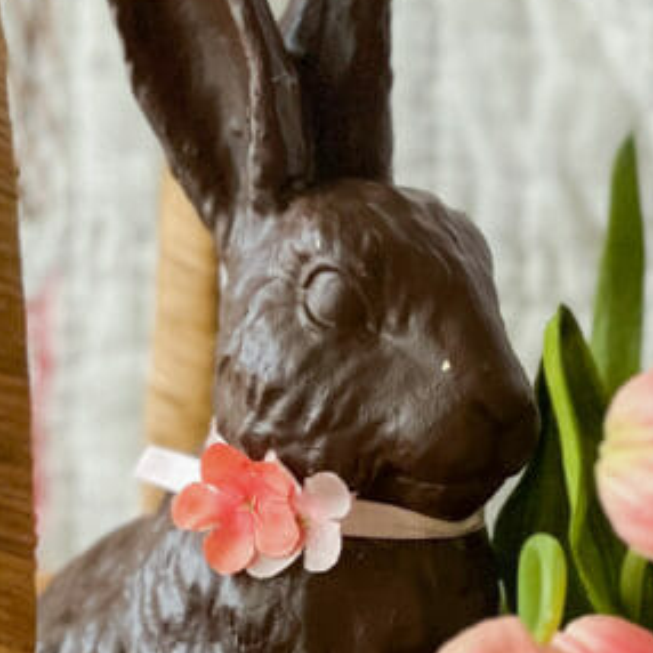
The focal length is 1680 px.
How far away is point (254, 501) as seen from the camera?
0.51m

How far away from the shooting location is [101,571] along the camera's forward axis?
60cm

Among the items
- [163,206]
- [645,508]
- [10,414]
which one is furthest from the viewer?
[163,206]

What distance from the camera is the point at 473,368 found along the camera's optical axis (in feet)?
1.63

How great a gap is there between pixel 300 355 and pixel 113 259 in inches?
14.7

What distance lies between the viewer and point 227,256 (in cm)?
56

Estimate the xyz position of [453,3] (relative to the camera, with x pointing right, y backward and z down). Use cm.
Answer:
(6, -82, -16)

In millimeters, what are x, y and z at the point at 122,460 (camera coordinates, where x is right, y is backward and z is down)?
(-105, -869, 69)

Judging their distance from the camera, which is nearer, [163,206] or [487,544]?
[487,544]

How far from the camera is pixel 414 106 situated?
2.72 ft

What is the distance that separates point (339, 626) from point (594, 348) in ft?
0.46

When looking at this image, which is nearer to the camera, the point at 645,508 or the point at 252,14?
the point at 645,508

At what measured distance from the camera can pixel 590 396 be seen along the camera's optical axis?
52cm

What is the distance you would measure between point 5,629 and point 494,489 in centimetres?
16

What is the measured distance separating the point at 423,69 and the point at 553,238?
0.11 m

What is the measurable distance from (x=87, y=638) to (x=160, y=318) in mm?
173

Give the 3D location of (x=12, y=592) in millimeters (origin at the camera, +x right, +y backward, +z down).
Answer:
(-79, -426, 67)

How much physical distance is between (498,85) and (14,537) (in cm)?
46

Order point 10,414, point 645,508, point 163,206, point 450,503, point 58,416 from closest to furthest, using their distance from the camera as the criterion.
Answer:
point 645,508 < point 10,414 < point 450,503 < point 163,206 < point 58,416

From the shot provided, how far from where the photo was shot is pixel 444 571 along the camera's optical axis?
0.52 meters

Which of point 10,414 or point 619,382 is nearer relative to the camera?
point 10,414

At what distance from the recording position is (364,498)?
0.51 metres

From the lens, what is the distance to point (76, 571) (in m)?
0.62
